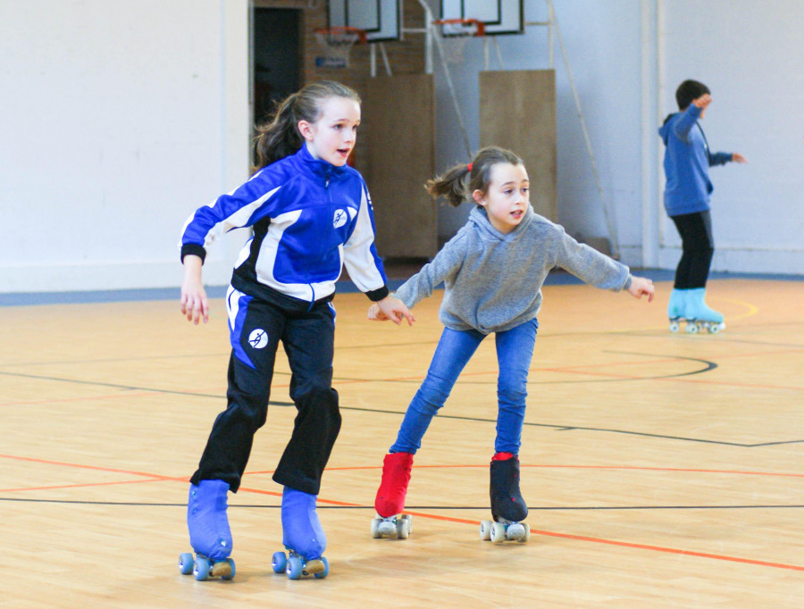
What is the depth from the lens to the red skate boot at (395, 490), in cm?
588.9
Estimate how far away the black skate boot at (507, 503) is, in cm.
579.4
